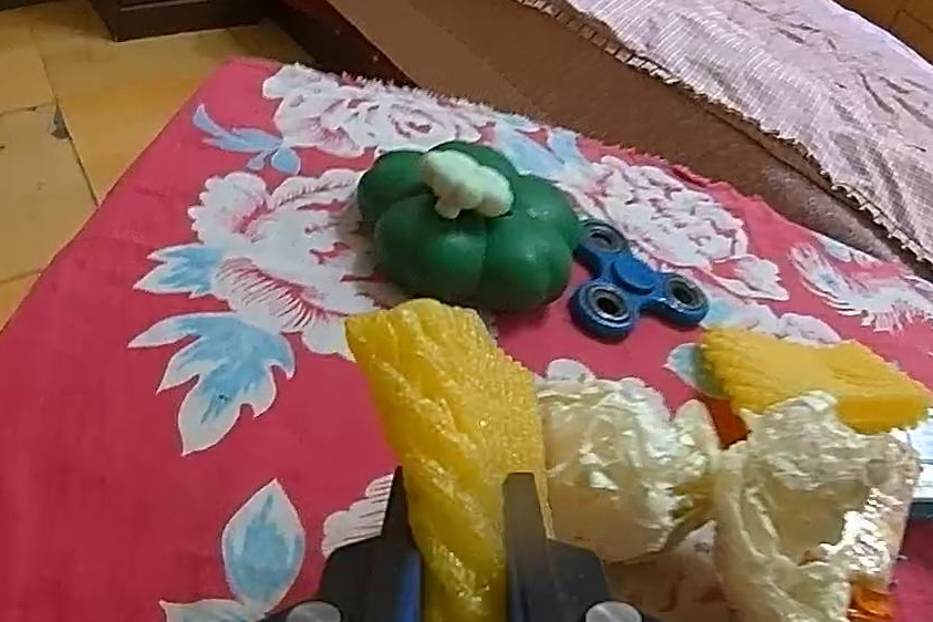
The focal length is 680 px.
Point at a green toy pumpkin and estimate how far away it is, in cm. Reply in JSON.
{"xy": [472, 259], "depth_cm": 25.0}
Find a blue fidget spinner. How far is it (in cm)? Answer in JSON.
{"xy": [625, 289], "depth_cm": 29.1}
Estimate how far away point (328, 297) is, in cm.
24.6
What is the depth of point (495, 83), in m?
1.089
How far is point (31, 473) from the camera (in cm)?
16.2
